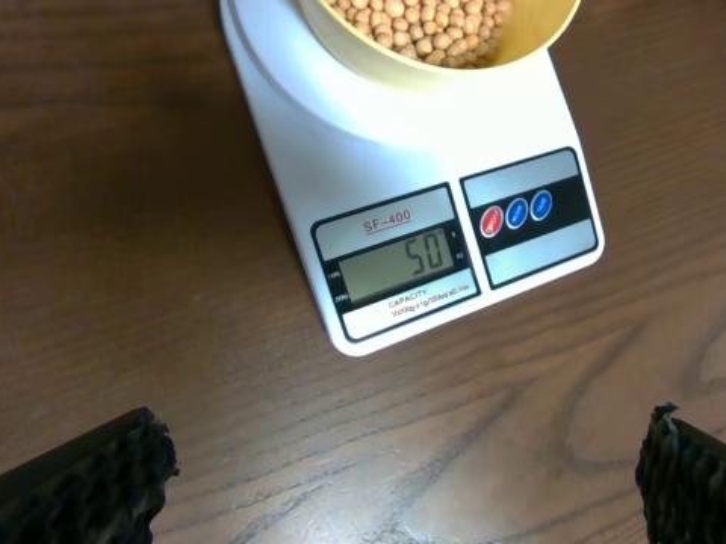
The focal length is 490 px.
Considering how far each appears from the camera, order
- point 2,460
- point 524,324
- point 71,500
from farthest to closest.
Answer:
1. point 524,324
2. point 2,460
3. point 71,500

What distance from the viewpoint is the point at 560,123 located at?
240 millimetres

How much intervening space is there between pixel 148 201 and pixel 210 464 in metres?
0.116

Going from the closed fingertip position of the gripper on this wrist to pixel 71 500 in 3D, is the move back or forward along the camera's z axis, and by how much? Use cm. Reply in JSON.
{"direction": "back", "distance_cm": 2.1}

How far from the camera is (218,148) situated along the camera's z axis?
0.749ft

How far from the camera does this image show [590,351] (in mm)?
255

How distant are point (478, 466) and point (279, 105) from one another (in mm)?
192

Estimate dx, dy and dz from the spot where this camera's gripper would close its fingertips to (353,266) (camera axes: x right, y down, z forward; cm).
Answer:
(-1.2, -3.6, 12.0)

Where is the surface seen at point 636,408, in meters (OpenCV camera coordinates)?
(0.151, 0.076, 0.257)

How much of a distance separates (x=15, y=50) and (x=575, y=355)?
0.963ft

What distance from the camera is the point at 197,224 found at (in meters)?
0.223

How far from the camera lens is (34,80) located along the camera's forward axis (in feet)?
0.712

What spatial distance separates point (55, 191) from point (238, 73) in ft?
0.295

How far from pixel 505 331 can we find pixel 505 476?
0.072 m

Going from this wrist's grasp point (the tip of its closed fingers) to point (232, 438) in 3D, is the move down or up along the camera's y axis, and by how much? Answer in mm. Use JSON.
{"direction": "down", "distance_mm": 38}

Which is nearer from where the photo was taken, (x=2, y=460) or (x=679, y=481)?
(x=679, y=481)

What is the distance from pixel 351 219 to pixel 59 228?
11.9cm

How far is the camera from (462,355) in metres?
0.241

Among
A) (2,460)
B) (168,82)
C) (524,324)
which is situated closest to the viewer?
(2,460)

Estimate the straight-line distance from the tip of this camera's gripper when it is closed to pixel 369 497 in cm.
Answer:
14.8

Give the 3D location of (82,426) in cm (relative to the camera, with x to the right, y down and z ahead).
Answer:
(-11.2, 6.2, 20.7)

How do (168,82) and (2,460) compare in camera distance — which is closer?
(2,460)

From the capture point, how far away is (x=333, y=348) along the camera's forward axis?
229 millimetres

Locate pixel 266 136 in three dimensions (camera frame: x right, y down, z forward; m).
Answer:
(-0.040, -0.057, 0.212)

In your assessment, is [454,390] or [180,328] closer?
[180,328]

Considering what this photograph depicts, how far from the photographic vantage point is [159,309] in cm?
21.7

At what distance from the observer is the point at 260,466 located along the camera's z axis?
218 mm
